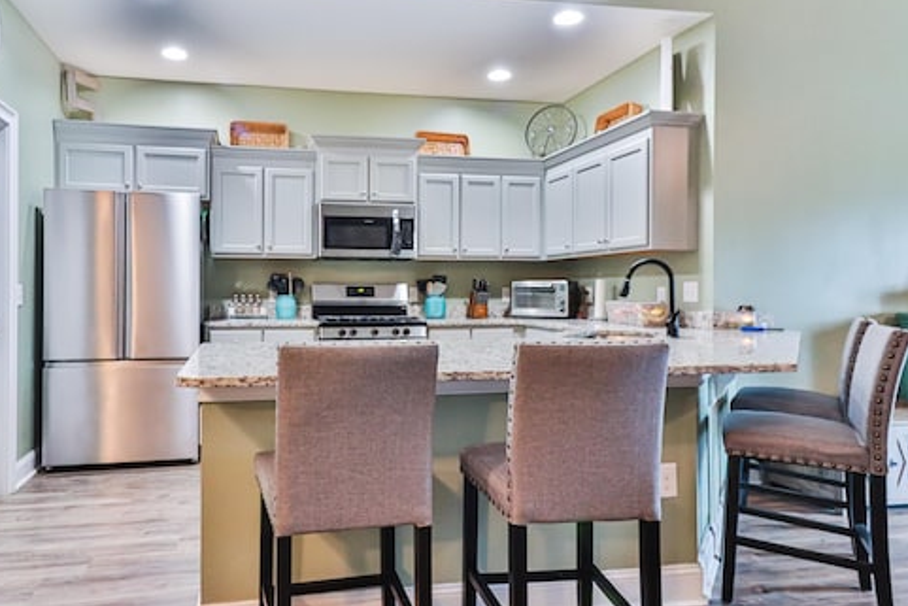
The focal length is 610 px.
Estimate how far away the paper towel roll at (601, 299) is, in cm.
438.3
